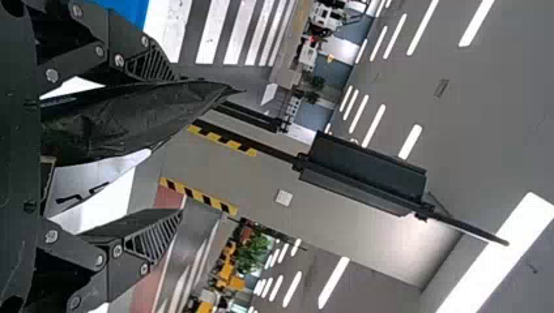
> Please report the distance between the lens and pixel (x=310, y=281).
535.9 centimeters, roughly.
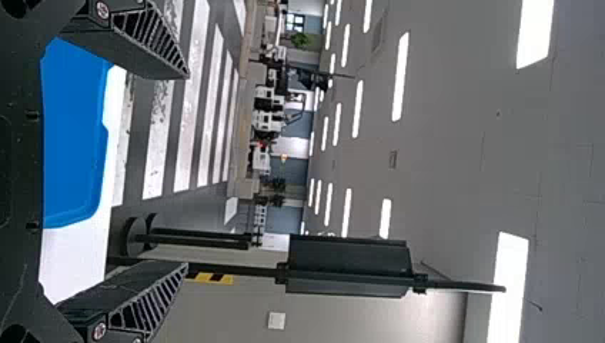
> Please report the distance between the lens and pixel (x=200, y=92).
365.2 centimeters, roughly.
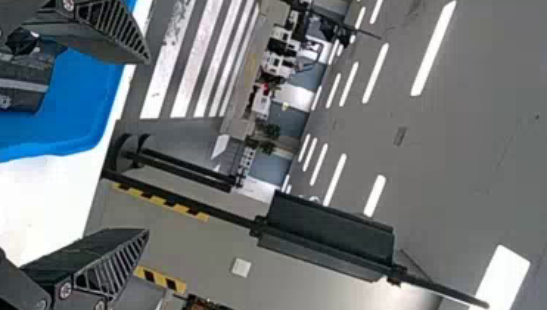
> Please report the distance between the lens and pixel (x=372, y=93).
599.5 centimeters, roughly.
